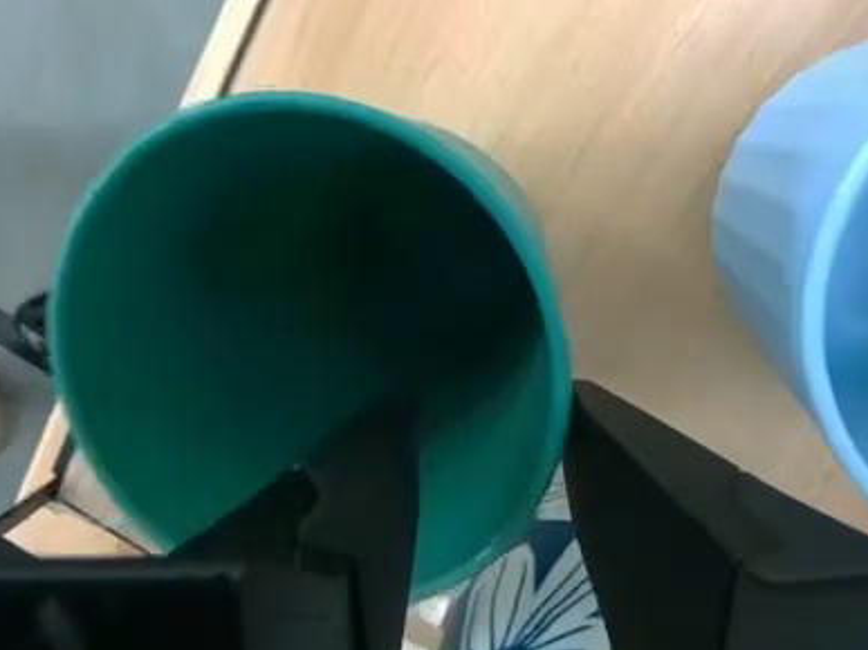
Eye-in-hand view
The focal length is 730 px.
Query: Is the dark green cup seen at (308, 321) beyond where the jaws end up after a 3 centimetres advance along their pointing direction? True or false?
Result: true
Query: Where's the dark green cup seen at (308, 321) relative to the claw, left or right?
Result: Left, that's it.
